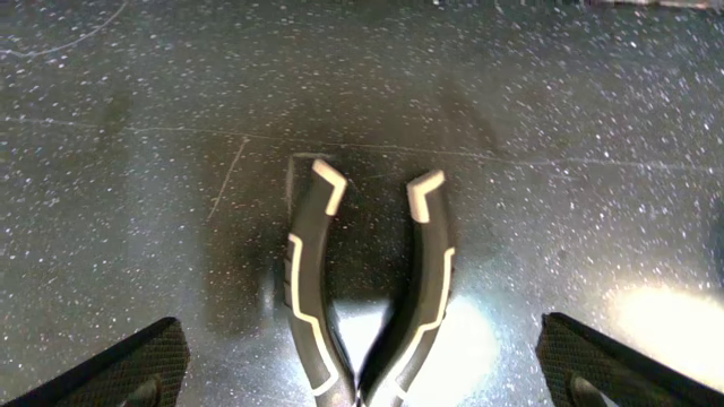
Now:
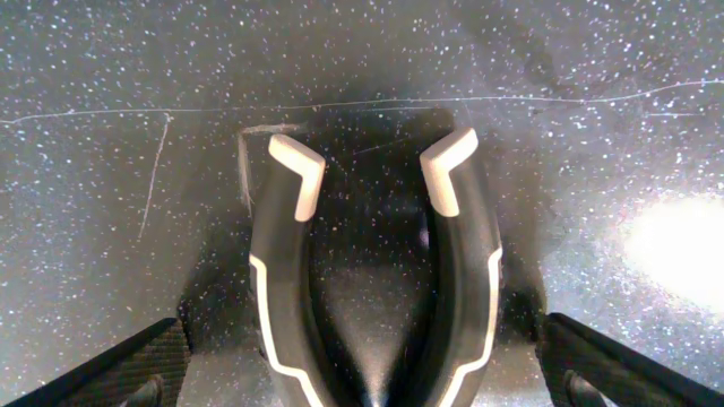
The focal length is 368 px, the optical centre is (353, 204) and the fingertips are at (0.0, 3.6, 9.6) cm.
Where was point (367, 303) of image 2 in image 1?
[361, 283]
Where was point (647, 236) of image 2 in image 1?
[552, 256]
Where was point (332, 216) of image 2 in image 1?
[344, 218]
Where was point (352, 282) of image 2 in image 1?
[353, 266]
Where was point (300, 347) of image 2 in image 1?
[316, 301]
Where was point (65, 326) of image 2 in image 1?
[140, 277]
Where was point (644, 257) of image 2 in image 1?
[549, 270]
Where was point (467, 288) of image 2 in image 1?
[430, 271]
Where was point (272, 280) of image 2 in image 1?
[304, 252]
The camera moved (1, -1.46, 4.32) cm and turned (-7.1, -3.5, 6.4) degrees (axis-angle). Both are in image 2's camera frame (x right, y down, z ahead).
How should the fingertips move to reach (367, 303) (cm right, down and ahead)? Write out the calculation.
Match in image 1: (361, 283)
Lens distortion: small
With the camera's turn undone = (361, 283) rotated by (7.1, 3.5, -6.4) degrees = (389, 234)
Parallax in y = 234 − 303 = -69 px
Pixels from centre = 234 − 204 = 30 px
Depth = (focal length × move down − pixels from centre × move ahead) / parallax = (368 × (-1.46) − 30 × 4.32) / (-69) = (-537.28 − 129.6) / (-69) = -666.88 / (-69) = 9.7 cm
Right of the camera = (x − centre x) × depth / focal length = (367 − 353) × 9.7 / 368 = 0.4 cm
Down from the camera = (y − centre y) × depth / focal length = (303 − 204) × 9.7 / 368 = 2.6 cm
From the fingertips = (right, down, depth) − fingertips = (0.4, 2.6, 9.7) − (0.0, 3.6, 9.6) = (0.4, -1.0, 0.1) cm
If I closed now, would that point be between the fingertips? yes
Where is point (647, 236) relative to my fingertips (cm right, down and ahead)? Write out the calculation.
Match in image 1: (552, 256)
Lens distortion: small
With the camera's turn undone = (552, 256) rotated by (7.1, 3.5, -6.4) degrees = (583, 187)
Parallax in x = 583 − 647 = -64 px
Pixels from centre = 583 − 353 = 230 px
Depth = (focal length × move right − pixels from centre × move ahead) / parallax = (368 × 1 − 230 × 4.32) / (-64) = (368 − 993.6) / (-64) = -625.6 / (-64) = 9.8 cm
Right of the camera = (x − centre x) × depth / focal length = (647 − 353) × 9.8 / 368 = 7.8 cm
Down from the camera = (y − centre y) × depth / focal length = (236 − 204) × 9.8 / 368 = 0.9 cm
From the fingertips = (right, down, depth) − fingertips = (7.8, 0.9, 9.8) − (0.0, 3.6, 9.6) = (7.8, -2.7, 0.2) cm
If I closed now, would that point be between the fingertips? no
